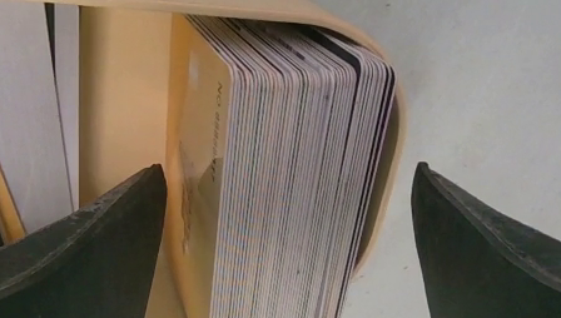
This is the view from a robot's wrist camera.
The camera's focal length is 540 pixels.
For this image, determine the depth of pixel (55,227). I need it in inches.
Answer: 4.0 inches
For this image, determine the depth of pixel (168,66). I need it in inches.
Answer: 6.3 inches
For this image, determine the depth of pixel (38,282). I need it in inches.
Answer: 3.0 inches
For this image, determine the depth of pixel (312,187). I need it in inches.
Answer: 5.1 inches
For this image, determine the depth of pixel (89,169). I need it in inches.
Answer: 6.6 inches
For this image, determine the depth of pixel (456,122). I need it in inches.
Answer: 8.3 inches
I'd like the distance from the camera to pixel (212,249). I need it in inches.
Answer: 5.3 inches
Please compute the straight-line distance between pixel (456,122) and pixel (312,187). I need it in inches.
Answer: 4.1 inches
